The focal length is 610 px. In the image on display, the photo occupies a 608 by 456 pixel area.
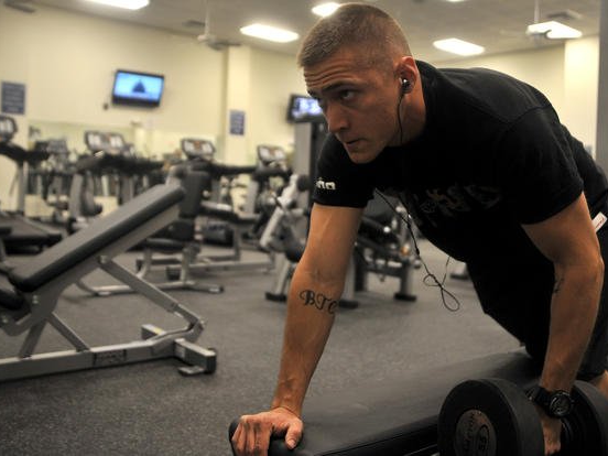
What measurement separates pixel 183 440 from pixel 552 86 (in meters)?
8.68

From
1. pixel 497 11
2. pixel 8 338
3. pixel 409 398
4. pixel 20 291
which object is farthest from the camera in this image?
pixel 497 11

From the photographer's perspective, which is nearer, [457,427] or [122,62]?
[457,427]

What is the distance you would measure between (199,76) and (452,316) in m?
6.91

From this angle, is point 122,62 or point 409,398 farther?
point 122,62

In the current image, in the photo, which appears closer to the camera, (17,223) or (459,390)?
(459,390)

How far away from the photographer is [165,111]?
9.19 meters

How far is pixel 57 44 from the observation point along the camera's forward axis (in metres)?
8.09

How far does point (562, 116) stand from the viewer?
28.3ft

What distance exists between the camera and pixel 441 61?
1026 cm

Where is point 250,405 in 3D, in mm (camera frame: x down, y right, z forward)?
(601, -181, 2064)

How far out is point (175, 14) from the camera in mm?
8022

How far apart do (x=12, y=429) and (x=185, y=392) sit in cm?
58

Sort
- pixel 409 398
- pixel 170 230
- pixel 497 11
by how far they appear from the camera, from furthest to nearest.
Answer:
pixel 497 11
pixel 170 230
pixel 409 398

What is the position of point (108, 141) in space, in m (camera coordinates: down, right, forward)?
(-1.02, -2.30, 7.15)

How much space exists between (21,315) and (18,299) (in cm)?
7

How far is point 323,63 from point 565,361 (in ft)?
2.11

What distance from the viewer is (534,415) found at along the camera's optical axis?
37.9 inches

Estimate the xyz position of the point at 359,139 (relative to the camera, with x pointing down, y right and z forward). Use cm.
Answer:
(-15, 9, 103)

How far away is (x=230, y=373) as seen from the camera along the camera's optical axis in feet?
7.90

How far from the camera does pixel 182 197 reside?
8.38 ft

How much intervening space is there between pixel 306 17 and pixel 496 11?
90.1 inches

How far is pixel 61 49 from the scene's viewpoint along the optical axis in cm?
812
